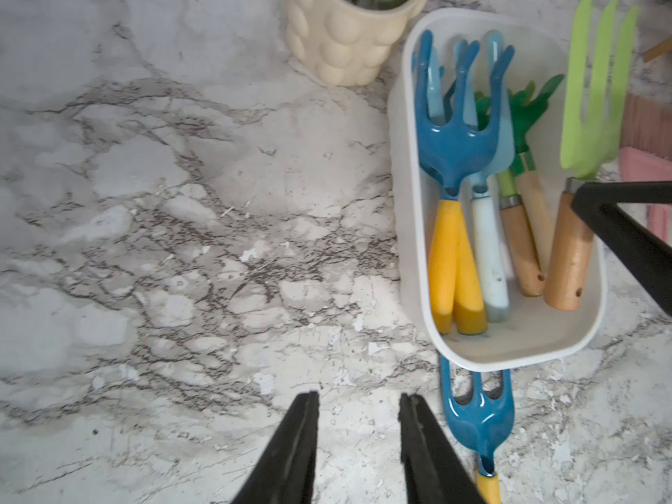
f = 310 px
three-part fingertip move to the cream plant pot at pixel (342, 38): Left: 1.0cm; up: 10.4cm; forward: 17.5cm.
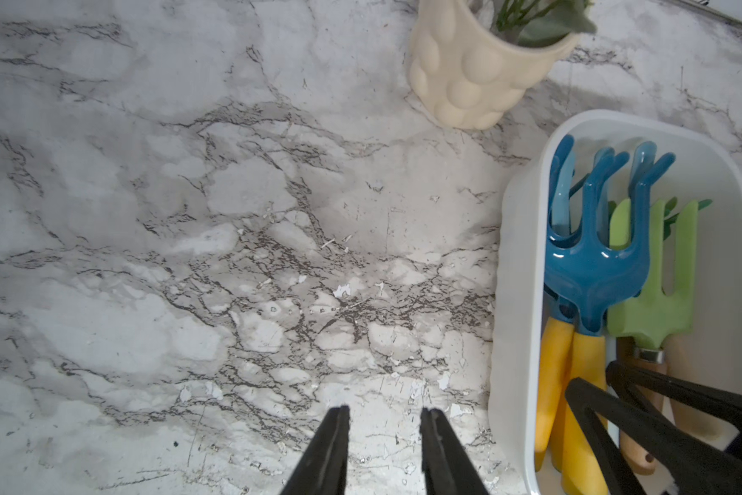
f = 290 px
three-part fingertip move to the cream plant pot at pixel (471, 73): Right: 5.3cm; up: 10.4cm; forward: 13.9cm.
